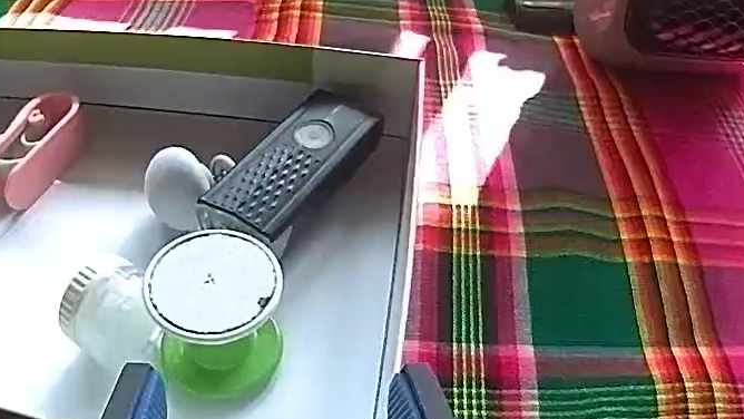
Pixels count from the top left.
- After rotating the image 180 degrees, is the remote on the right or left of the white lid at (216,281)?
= left
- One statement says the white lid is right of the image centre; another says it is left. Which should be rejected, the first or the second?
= the first
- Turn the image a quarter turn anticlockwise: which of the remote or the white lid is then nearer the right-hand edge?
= the white lid
